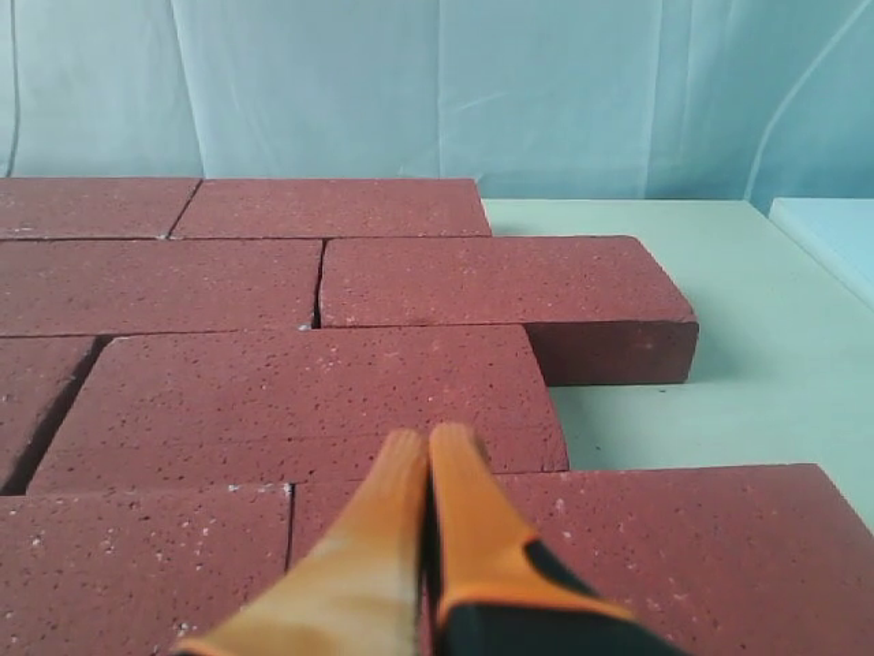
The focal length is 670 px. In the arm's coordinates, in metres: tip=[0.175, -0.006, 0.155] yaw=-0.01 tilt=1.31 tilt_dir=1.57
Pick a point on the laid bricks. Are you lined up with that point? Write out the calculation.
Laid bricks: pixel (327, 398)
Spot straight below the gripper: below the picture
Offset right in the picture ≈ -0.051 m
Offset up in the picture ≈ 0.168 m
Picture right, in the arm's axes = (cos(yaw), sin(yaw)) = (cos(-0.01), sin(-0.01)) = (1.000, -0.010)
Picture up, in the arm's axes = (-sin(yaw), cos(yaw)) = (0.010, 1.000)
Move = offset right * picture right + offset up * picture up = -0.051 * (1.000, -0.010) + 0.168 * (0.010, 1.000) = (-0.049, 0.169) m
Target = tip + move = (0.175, -0.006) + (-0.049, 0.169) = (0.126, 0.163) m
Distance to move = sqrt((-0.049)^2 + 0.169^2) = 0.176 m
Lined up (within 0.02 m)? 0.176 >= 0.02, so no
